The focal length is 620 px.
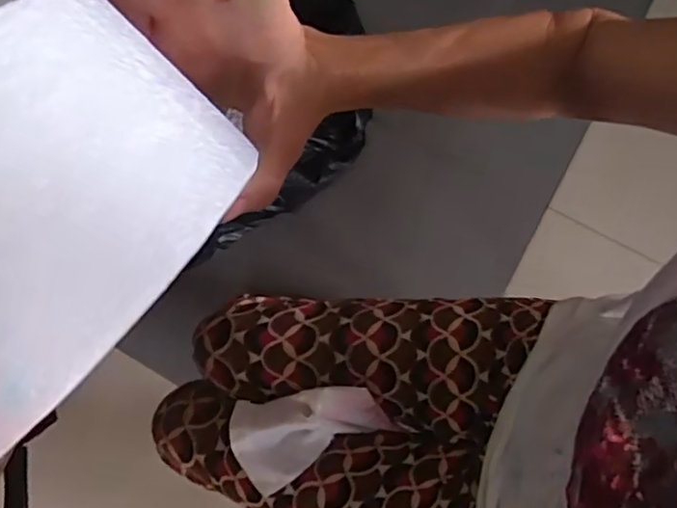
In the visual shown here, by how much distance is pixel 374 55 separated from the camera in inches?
12.40

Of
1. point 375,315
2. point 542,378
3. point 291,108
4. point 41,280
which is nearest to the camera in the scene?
point 41,280

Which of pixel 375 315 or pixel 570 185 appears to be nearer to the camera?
pixel 375 315

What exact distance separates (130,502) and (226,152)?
2.973 ft

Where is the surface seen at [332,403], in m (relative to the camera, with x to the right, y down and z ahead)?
(-0.005, 0.130, 0.536)

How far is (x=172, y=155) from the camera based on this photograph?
169mm

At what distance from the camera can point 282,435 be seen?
52.7 centimetres

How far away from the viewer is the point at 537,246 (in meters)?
1.127

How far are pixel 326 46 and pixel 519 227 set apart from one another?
2.920 ft

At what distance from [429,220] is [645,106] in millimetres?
751

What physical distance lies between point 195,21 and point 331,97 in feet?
0.272

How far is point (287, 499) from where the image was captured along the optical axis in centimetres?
53.4

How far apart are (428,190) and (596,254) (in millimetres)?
322

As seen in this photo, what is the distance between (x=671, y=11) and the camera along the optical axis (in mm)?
1289

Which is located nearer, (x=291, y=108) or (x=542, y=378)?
(x=291, y=108)

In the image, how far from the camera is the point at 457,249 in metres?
1.128

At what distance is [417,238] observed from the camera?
3.640ft

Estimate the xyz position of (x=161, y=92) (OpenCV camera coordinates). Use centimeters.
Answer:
(-5.2, -4.7, 18.0)

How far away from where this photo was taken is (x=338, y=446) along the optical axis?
552 millimetres

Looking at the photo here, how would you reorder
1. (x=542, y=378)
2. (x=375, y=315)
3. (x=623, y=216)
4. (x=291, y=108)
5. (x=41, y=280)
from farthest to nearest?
1. (x=623, y=216)
2. (x=375, y=315)
3. (x=542, y=378)
4. (x=291, y=108)
5. (x=41, y=280)

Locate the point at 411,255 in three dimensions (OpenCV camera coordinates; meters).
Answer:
(0.132, 0.003, 1.118)

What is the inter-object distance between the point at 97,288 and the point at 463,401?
1.416 ft

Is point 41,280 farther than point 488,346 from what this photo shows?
No
